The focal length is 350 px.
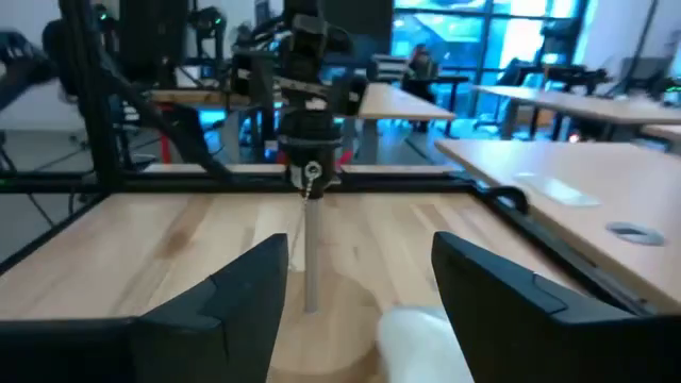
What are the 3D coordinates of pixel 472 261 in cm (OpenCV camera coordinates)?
(3.2, 1.7, 8.2)

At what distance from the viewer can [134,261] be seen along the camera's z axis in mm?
477

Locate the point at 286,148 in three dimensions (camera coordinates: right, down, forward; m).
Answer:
(-0.043, -0.035, 0.284)

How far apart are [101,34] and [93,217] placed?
12.63 inches

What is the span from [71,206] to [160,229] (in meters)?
0.214

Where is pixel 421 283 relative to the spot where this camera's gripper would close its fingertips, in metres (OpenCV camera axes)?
(0.096, 0.102, 0.339)

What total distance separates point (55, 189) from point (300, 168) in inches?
26.28

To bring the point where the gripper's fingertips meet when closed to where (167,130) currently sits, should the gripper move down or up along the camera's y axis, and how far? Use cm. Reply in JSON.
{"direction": "up", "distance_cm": 13.5}

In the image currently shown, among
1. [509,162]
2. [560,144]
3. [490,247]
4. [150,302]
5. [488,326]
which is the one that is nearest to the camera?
[488,326]

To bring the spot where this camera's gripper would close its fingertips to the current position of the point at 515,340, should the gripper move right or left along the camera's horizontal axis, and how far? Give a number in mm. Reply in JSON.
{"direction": "right", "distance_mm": 23}

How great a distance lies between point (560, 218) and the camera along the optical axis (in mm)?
645

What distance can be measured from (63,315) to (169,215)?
257 mm

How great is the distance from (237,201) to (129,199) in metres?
0.213

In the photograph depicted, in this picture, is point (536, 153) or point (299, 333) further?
point (536, 153)

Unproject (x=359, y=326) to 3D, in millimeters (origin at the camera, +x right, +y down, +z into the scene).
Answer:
(18, 127, 326)

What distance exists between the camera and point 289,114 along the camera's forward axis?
0.969ft

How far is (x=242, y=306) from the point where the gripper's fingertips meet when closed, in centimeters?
5.2

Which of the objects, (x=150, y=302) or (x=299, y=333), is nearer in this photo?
(x=299, y=333)

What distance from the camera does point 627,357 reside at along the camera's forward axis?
44mm

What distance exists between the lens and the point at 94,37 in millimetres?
586

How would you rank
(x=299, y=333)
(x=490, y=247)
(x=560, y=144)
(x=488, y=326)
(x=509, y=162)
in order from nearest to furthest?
1. (x=488, y=326)
2. (x=299, y=333)
3. (x=490, y=247)
4. (x=509, y=162)
5. (x=560, y=144)

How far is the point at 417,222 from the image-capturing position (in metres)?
0.620

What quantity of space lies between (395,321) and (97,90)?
65.0 cm

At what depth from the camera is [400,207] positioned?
2.234 ft

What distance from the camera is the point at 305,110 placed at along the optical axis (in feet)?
0.979

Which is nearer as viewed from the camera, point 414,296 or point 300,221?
point 414,296

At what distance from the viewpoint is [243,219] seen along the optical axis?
608 millimetres
